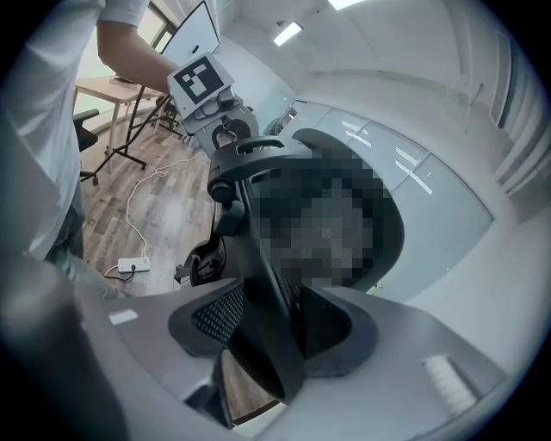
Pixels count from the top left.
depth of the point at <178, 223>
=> around 1042 mm
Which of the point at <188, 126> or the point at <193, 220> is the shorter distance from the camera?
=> the point at <188, 126>
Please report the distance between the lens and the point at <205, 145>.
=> around 193 mm
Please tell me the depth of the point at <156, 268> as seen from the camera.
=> around 705 mm
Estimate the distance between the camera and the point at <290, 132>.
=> around 3077 mm
